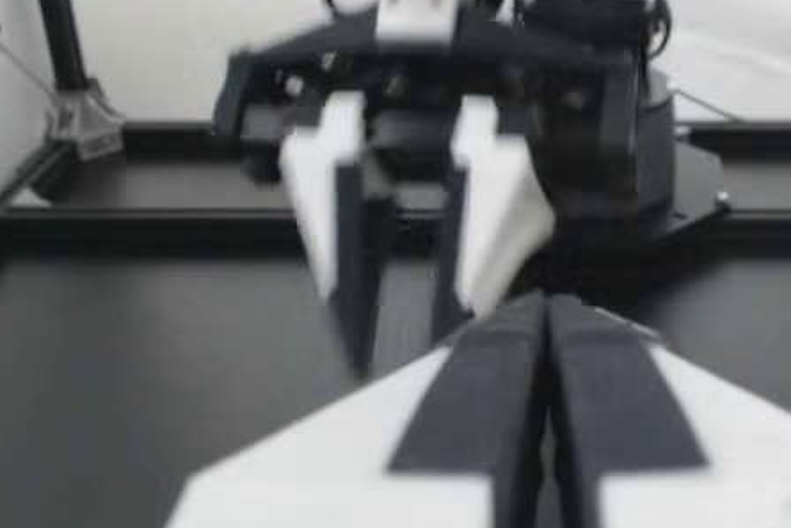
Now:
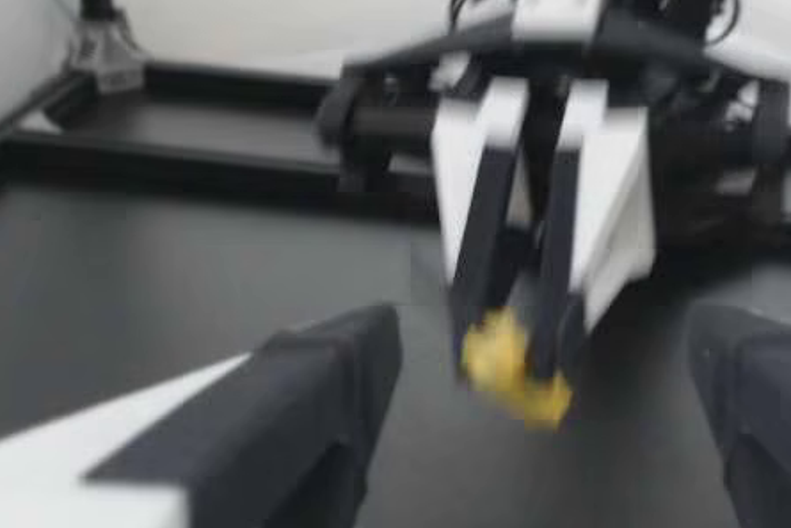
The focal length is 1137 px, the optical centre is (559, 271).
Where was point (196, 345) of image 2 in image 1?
[196, 402]
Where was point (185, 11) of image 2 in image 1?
[154, 71]
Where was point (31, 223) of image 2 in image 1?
[31, 298]
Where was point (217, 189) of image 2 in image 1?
[202, 245]
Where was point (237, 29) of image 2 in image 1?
[205, 82]
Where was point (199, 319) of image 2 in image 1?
[197, 376]
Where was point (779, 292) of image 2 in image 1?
[736, 289]
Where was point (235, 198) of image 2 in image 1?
[219, 252]
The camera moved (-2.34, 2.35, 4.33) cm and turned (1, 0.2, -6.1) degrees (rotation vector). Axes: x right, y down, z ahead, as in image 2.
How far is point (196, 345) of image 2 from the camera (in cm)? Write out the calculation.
In image 1: (196, 402)
Lens distortion: small
Corrected for the turn = (196, 402) rotated by (-1, -0.2, 6.1) degrees = (178, 383)
Disparity in y = 383 - 345 = 38 px
Pixels from centre = 383 - 271 = 112 px
Depth = (focal length * move down - pixels from centre * move ahead) / disparity = (1137 * 2.35 - 112 * 4.33) / 38 = (2671.95 - 484.96) / 38 = 2186.99 / 38 = 57.6 cm
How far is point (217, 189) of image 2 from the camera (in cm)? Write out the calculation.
In image 1: (202, 245)
Lens distortion: small
Corrected for the turn = (202, 245) rotated by (-1, -0.2, 6.1) degrees = (202, 227)
Disparity in y = 227 - 189 = 38 px
Pixels from centre = 227 - 271 = -44 px
Depth = (focal length * move down - pixels from centre * move ahead) / disparity = (1137 * 2.35 - (-44) * 4.33) / 38 = (2671.95 - (-190.52)) / 38 = 2862.47 / 38 = 75.3 cm
